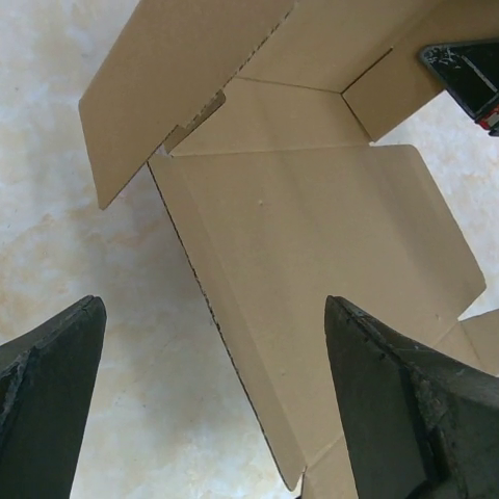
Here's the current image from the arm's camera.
What lateral offset do the fingertips have to make up to be aligned with the box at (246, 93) (centimetres)?
Answer:
right: 2.4
Along the line the hand is pointing, how far ahead of the fingertips does the box lie (centimetres)? Leave out the unit.
Answer:
21.3
